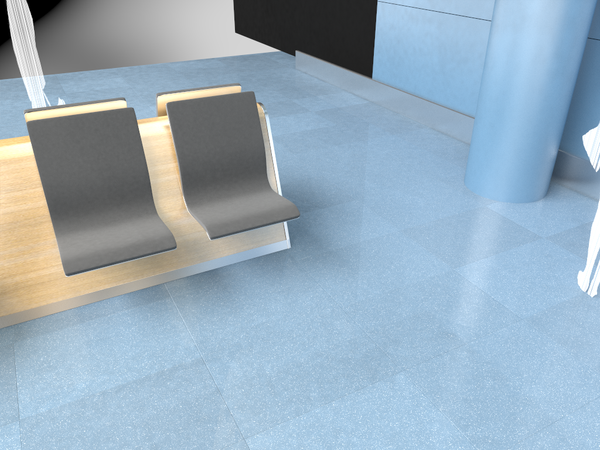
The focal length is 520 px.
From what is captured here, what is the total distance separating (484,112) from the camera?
3.54 metres

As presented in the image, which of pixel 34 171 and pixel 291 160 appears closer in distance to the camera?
pixel 34 171

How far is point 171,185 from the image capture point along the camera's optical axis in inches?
109

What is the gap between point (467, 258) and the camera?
3.03 metres

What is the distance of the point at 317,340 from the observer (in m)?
2.42

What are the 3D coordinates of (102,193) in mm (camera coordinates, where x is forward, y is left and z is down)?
(2571, 975, -155)

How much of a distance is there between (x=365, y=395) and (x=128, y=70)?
6330 mm

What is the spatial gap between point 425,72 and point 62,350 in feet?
13.2

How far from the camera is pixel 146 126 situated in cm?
270

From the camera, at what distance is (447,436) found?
6.43 ft

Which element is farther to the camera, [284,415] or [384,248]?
[384,248]

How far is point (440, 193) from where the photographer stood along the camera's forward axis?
3.78 meters

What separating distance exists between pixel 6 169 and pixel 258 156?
1239 mm

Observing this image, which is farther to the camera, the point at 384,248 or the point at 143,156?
the point at 384,248

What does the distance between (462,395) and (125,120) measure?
6.58 ft

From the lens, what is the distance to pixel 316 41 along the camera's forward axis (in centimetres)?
728

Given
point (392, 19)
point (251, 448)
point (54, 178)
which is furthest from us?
point (392, 19)

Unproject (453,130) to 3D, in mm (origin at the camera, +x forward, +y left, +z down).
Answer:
(4790, -1413, -872)

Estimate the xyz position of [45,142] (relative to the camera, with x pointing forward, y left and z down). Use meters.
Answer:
(2.43, 1.19, -0.39)

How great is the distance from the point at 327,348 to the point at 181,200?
3.68 ft

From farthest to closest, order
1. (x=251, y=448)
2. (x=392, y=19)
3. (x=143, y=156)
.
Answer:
(x=392, y=19)
(x=143, y=156)
(x=251, y=448)

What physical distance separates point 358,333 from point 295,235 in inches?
37.6

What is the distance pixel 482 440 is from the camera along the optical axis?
1943 mm
